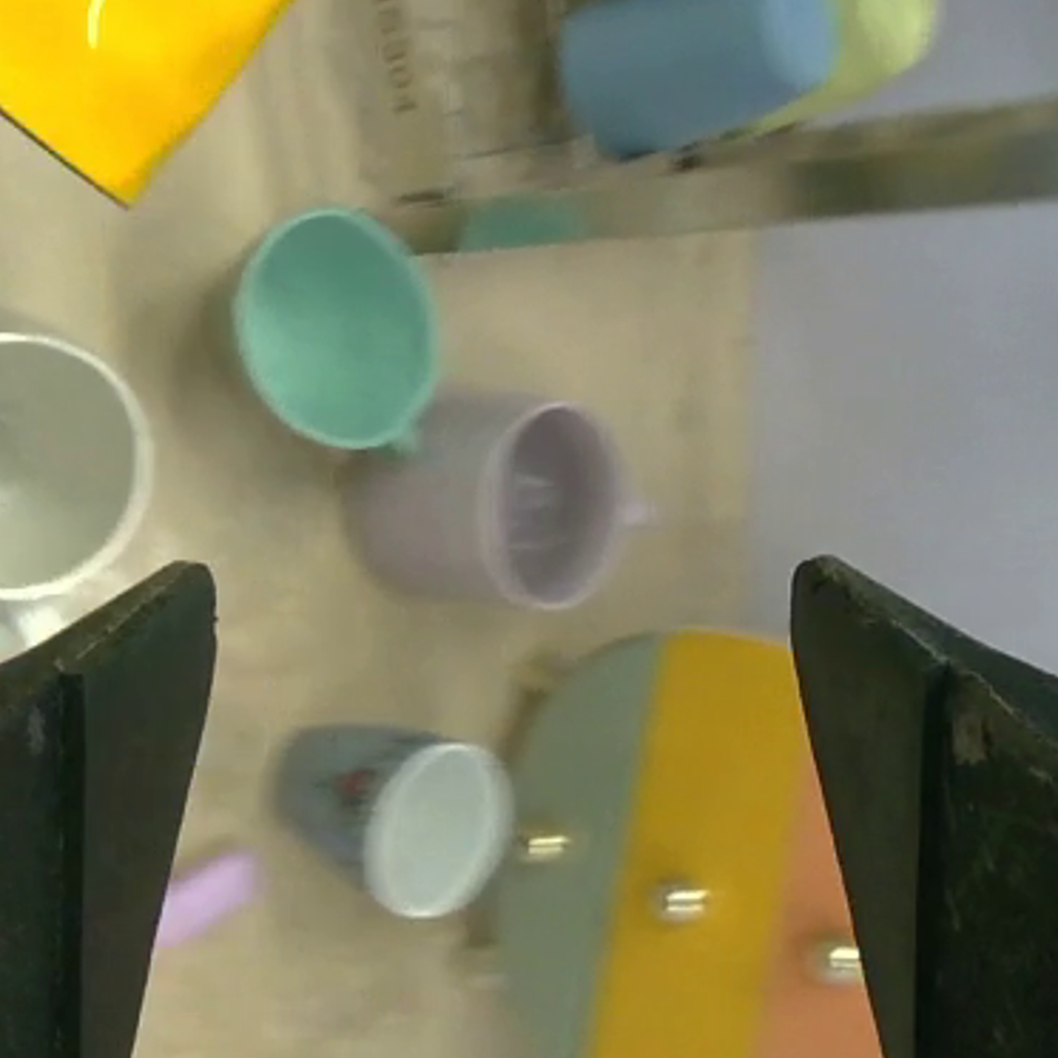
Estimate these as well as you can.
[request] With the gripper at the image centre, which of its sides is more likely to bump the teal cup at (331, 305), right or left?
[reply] Left.
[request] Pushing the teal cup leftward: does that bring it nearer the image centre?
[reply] No.
